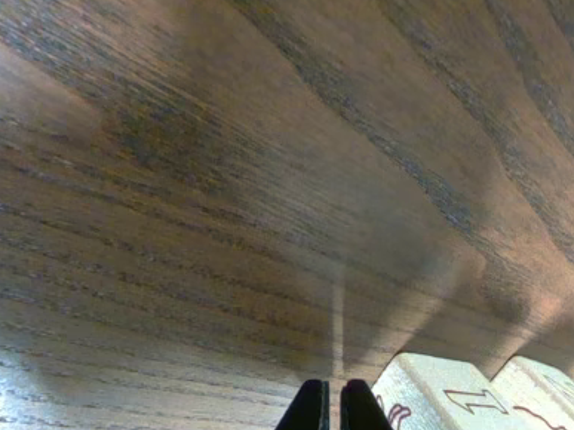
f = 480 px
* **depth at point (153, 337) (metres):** 0.08
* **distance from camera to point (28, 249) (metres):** 0.07
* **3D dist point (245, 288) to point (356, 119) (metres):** 0.03
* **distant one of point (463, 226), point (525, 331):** point (525, 331)
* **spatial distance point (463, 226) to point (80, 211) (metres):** 0.07
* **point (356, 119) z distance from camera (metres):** 0.07
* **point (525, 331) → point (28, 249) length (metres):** 0.11
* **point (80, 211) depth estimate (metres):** 0.07
